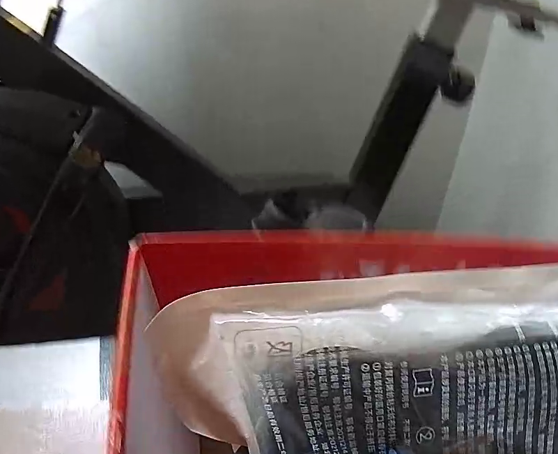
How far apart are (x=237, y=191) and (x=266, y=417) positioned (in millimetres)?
596

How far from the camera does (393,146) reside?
0.72 m

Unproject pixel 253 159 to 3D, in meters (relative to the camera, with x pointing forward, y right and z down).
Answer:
(1.011, -0.051, -0.133)

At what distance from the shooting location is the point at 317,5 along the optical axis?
861 mm

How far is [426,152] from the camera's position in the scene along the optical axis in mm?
1072

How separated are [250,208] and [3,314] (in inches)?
16.71

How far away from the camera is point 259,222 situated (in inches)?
22.13

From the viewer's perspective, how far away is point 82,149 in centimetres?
62.4

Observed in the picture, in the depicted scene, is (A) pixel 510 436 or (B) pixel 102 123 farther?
(B) pixel 102 123

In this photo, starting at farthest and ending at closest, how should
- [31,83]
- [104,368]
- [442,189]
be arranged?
[442,189] → [31,83] → [104,368]

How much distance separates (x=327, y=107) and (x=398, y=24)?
0.21 meters

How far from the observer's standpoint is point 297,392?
14.8cm

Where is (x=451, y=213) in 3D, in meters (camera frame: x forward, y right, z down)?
(1.111, 0.379, -0.039)

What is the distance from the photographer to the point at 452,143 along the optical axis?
106.4cm

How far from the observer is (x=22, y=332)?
76.8 cm

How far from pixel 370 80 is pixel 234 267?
0.78 m

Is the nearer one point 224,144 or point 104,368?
point 104,368
